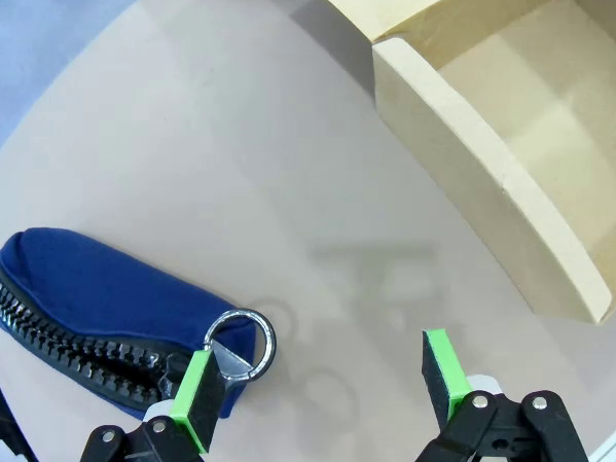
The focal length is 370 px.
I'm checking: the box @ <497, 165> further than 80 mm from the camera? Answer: yep
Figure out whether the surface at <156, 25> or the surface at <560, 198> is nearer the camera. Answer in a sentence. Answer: I'd say the surface at <560, 198>.
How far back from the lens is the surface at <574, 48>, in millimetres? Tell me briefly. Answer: 238 mm from the camera.
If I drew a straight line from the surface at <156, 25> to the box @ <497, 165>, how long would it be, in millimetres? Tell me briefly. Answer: Close to 335 mm.
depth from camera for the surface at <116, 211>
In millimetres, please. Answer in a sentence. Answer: The camera is 288 mm from the surface at <116, 211>.
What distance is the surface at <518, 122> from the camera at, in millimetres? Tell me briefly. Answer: Somewhere near 242 mm.
